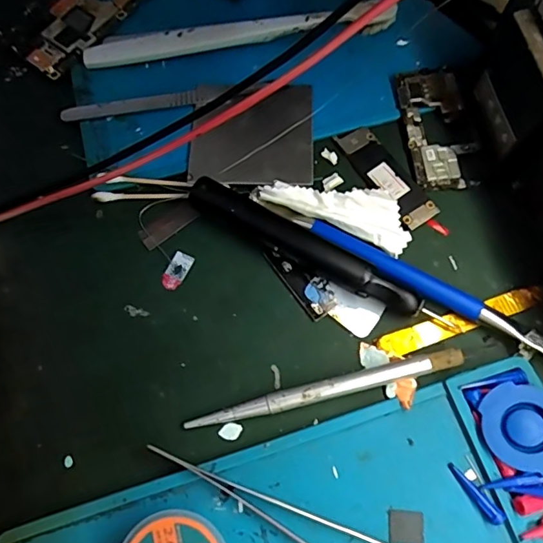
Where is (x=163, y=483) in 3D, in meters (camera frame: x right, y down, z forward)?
(-0.047, 0.092, 0.212)

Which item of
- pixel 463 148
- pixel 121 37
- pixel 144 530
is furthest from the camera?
pixel 121 37

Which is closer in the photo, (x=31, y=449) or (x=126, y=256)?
(x=31, y=449)

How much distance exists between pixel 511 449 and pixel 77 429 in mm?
191

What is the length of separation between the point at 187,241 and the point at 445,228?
0.13 meters

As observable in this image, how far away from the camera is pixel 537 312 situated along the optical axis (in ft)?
0.79

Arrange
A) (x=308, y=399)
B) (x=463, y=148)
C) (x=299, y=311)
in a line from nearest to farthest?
(x=308, y=399)
(x=299, y=311)
(x=463, y=148)

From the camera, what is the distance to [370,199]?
0.831ft

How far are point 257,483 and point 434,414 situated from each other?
0.09 m

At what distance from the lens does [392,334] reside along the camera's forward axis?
0.24 m

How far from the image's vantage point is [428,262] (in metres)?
0.25

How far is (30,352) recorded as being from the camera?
234 millimetres

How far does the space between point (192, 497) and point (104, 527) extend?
3.9 centimetres

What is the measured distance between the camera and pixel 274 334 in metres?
0.24

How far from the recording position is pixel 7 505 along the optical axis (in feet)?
0.69

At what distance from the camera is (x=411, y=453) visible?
8.56 inches

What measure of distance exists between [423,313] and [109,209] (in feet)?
0.56

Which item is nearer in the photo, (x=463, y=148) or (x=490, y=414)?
(x=490, y=414)

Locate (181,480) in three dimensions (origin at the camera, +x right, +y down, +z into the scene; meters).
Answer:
(-0.040, 0.091, 0.213)

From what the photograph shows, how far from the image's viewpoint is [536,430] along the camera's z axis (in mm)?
209

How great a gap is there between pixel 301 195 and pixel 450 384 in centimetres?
11.5

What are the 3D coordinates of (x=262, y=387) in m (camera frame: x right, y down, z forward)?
(-0.004, 0.054, 0.230)
